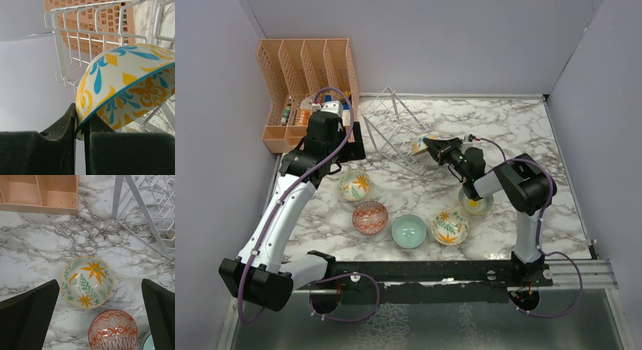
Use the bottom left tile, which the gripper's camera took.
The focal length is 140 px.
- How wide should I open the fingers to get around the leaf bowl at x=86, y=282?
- approximately 12.1 centimetres
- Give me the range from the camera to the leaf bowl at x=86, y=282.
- approximately 37.4 centimetres
